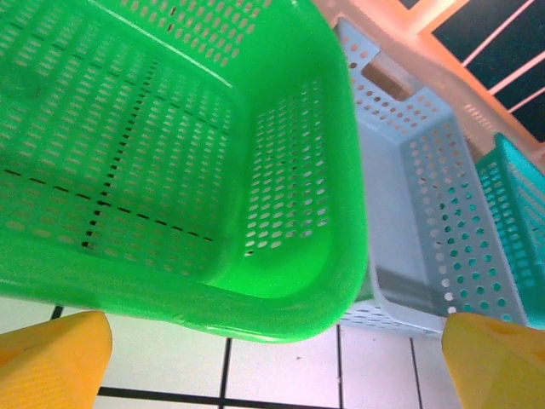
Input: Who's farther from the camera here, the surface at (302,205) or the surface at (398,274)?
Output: The surface at (398,274), by depth.
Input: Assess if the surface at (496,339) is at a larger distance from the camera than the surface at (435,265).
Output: Nope.
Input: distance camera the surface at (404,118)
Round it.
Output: 44cm, roughly.
